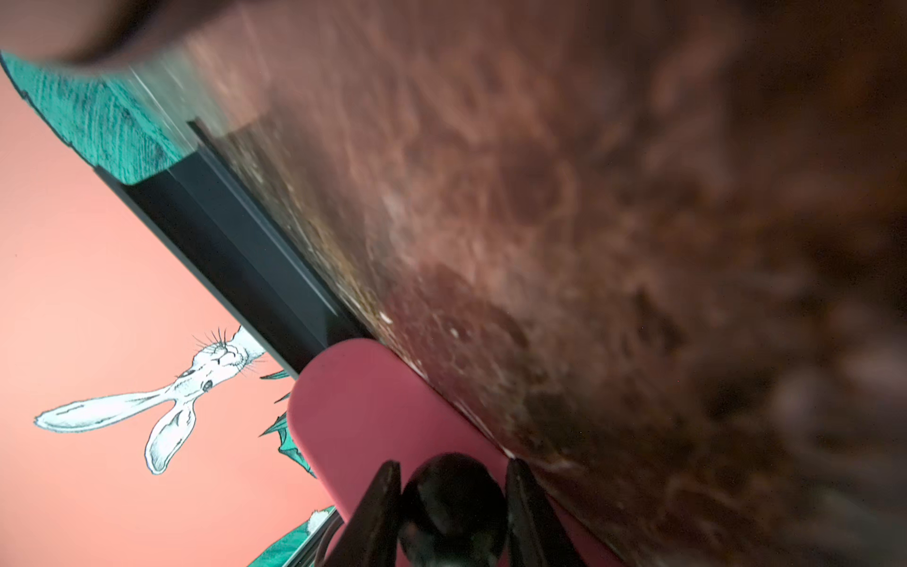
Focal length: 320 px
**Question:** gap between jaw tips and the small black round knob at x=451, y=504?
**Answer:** 0.6in

